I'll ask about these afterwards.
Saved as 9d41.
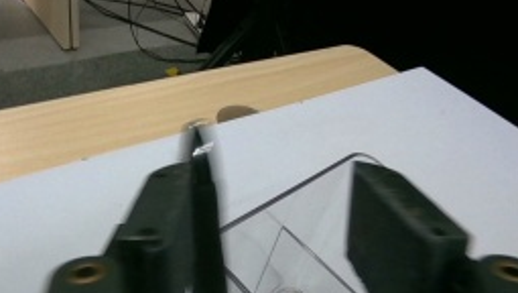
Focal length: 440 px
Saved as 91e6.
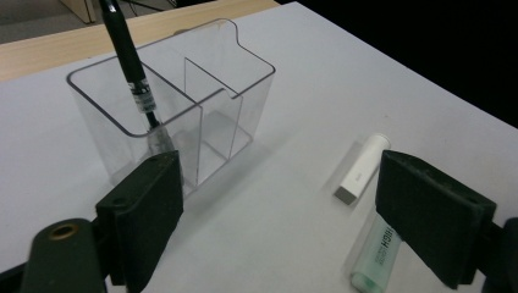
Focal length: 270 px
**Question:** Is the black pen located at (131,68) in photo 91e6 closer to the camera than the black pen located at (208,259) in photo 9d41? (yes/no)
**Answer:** No.

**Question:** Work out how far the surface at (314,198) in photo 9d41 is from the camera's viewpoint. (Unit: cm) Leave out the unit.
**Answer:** 17.8

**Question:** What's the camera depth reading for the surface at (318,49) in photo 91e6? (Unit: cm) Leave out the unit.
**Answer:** 42.3

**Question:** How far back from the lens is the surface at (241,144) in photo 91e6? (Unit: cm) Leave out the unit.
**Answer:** 25.3

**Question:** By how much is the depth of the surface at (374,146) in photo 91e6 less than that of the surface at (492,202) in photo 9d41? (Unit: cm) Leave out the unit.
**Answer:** 8.7

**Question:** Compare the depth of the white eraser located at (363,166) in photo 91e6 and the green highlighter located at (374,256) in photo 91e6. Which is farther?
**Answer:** white eraser

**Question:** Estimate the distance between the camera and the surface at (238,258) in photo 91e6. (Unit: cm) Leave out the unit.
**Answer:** 19.8

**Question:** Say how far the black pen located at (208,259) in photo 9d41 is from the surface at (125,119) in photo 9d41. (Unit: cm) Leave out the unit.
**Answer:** 28.7

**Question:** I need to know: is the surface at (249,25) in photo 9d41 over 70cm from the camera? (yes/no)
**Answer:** Yes.

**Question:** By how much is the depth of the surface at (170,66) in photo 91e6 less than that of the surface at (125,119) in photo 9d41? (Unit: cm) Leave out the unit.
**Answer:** 17.0

